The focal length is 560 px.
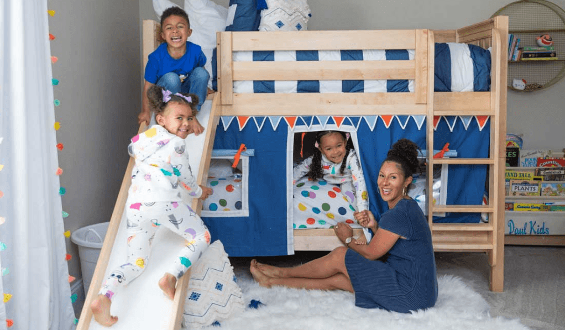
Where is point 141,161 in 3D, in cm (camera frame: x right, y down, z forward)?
(-58, -1, 230)

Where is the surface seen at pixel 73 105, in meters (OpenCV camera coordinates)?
(-1.07, -0.31, 2.88)

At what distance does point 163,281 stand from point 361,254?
3.35ft

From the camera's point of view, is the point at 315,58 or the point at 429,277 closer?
the point at 429,277

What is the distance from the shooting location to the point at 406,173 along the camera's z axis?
2.70 meters

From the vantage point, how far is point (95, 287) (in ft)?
7.26

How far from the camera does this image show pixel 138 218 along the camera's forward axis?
226 cm

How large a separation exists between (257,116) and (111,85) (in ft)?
3.44

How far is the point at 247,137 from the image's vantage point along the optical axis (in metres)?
3.12

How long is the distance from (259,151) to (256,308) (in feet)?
2.92

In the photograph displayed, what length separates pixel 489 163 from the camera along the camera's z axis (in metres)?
3.01

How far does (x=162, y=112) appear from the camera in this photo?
2.37 m

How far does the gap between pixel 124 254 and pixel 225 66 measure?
1.19 metres

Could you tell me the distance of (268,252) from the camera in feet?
10.1

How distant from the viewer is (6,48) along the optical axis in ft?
6.45

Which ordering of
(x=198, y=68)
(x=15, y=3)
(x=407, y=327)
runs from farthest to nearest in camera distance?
(x=198, y=68), (x=407, y=327), (x=15, y=3)

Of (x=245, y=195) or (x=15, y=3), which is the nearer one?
(x=15, y=3)

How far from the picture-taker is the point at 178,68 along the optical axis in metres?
2.95

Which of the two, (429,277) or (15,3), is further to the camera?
(429,277)

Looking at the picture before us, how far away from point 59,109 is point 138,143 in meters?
0.66

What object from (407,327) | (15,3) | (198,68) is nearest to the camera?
(15,3)

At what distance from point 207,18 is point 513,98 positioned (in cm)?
239

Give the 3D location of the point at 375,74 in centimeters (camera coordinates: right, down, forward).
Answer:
(50, -48, 304)
